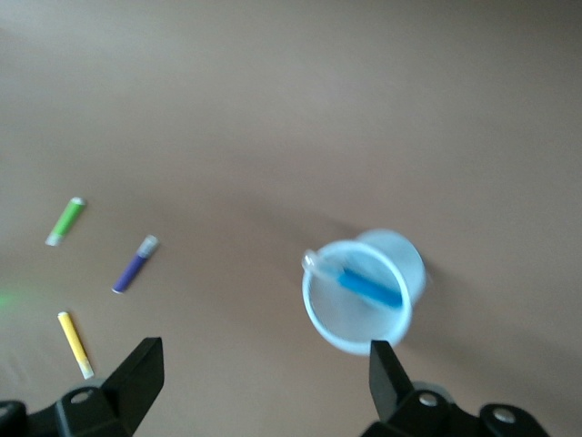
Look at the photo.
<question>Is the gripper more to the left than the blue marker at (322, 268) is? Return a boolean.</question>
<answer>True</answer>
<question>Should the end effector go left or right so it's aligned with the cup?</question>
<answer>Right.</answer>
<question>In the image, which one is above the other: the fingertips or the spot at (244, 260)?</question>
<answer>The spot at (244, 260).</answer>
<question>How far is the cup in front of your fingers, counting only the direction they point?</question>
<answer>0.158 m.</answer>
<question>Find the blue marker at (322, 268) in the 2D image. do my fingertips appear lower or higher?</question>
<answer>Lower.</answer>
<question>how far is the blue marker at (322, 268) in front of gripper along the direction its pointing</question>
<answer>0.129 m.</answer>
